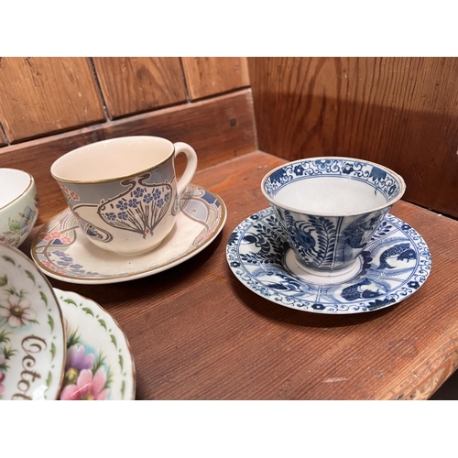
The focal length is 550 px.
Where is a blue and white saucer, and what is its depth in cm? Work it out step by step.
Position in the image: (325, 294)
Endpoints: (228, 261), (428, 274)
Span in pixels = sqrt((428 - 228)**2 + (274 - 261)**2) = 200 px
Real span ~ 12.8 cm
Depth = focal length * real span / span in pixels = 550 * 12.8 / 200 = 35.2 cm
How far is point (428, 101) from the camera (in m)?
0.388
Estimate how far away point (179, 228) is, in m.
0.427
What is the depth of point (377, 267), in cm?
35.1
